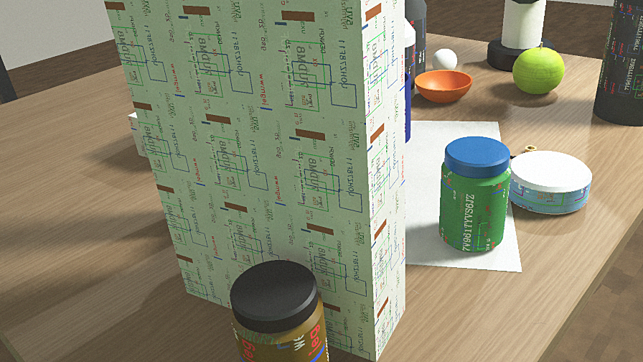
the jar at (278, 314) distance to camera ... 0.333 m
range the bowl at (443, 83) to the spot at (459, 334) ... 0.521 m
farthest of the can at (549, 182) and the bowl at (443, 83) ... the bowl
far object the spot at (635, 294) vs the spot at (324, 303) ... the spot at (635, 294)
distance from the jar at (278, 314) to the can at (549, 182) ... 0.345 m
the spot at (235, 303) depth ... 0.344 m
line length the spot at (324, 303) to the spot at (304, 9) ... 0.222 m
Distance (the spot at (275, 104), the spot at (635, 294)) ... 1.751 m
